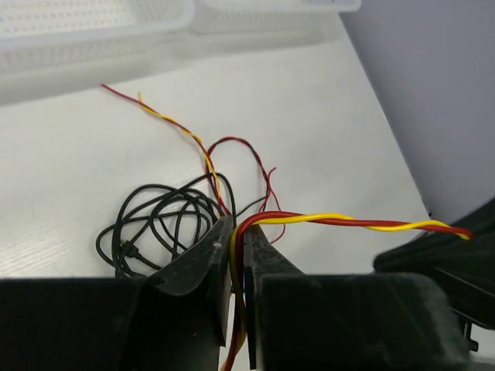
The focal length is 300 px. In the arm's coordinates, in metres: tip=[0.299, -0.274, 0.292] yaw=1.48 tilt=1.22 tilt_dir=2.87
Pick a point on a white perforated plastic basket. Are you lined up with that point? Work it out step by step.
White perforated plastic basket: pixel (60, 35)
Where the gripper would land, going straight down: (148, 256)
Error right in the picture ≈ -0.120 m
Error up in the picture ≈ 0.205 m
Picture right, in the arm's axes = (cos(yaw), sin(yaw)) = (cos(1.48), sin(1.48)) = (0.091, 0.996)
Picture up, in the arm's axes = (-sin(yaw), cos(yaw)) = (-0.996, 0.091)
Move = error right × picture right + error up × picture up = -0.120 × (0.091, 0.996) + 0.205 × (-0.996, 0.091) = (-0.215, -0.101) m
New position = tip + move = (0.299, -0.274) + (-0.215, -0.101) = (0.084, -0.375) m
Distance to move = √((-0.215)² + (-0.101)²) = 0.238 m
Lined up (within 0.02 m)? 0.238 ≥ 0.02, so no
